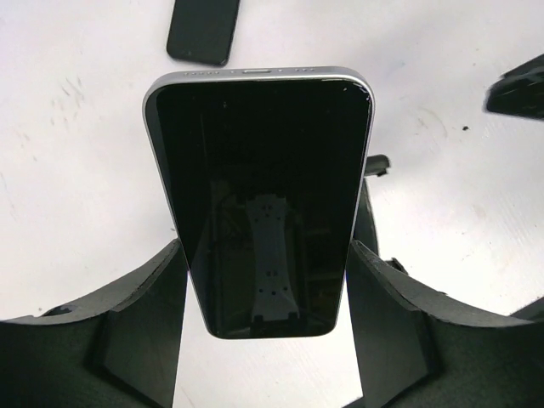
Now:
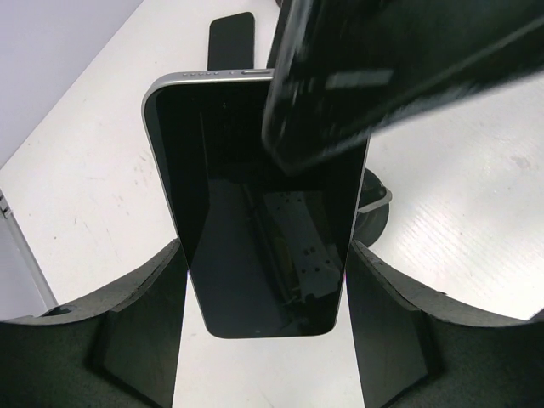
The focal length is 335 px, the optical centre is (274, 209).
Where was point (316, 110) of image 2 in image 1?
moved
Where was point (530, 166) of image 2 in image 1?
[486, 218]
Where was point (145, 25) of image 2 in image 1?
out of view
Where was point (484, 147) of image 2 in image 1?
[453, 189]
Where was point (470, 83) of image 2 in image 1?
moved
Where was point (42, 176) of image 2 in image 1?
out of view
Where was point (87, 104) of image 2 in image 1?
out of view
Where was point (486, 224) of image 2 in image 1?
[434, 264]
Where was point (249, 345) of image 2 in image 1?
hidden
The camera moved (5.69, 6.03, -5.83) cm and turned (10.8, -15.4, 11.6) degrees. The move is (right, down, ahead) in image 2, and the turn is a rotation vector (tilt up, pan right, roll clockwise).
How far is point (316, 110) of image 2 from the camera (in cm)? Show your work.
In image 1: it moved, so can't triangulate
Estimated depth ≈ 7.0 cm
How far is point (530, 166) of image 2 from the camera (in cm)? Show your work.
In image 1: (486, 218)
Lens distortion: small
With the camera's turn undone = (486, 218) rotated by (-10.8, 15.4, -11.6) degrees = (650, 227)
Parallax in x = 650 − 530 = 120 px
Pixels from centre = 650 − 274 = 376 px
Depth = (focal length × move right − pixels from centre × move ahead) / parallax = (335 × 5.69 − 376 × (-5.83)) / 120 = (1906.15 − (-2192.08)) / 120 = 4098.23 / 120 = 34.2 cm
